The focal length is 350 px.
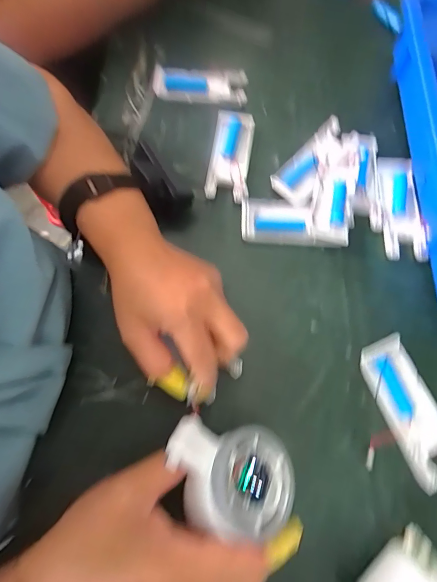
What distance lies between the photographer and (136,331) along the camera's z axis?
269mm

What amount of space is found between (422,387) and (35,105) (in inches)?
15.89

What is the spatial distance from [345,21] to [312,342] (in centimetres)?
45.8

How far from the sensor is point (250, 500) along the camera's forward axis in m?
0.235

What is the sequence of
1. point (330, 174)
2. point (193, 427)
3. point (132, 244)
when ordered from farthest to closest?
point (330, 174) > point (132, 244) > point (193, 427)

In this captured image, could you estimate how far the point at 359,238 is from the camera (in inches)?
13.43

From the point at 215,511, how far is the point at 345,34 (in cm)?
57.7

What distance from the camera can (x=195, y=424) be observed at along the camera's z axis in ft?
0.839

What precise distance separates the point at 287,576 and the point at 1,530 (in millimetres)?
200

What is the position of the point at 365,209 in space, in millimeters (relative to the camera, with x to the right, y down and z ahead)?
(153, -86, 341)

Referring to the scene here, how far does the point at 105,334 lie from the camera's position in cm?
33.2

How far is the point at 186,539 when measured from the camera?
22.9 centimetres

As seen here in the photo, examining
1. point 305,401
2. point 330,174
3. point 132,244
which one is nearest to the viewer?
point 132,244

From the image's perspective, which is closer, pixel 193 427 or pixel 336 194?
pixel 193 427

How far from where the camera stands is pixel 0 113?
258mm

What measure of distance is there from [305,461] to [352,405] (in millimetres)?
60

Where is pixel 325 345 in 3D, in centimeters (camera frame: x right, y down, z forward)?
(9.9, 4.8, 32.0)

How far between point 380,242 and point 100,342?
285 mm

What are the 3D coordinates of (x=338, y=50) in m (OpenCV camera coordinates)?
(0.179, -0.360, 0.460)

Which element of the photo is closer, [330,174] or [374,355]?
[374,355]

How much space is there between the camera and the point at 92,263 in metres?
0.345

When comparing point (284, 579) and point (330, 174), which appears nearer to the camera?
point (284, 579)

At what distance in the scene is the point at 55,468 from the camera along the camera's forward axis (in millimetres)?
296
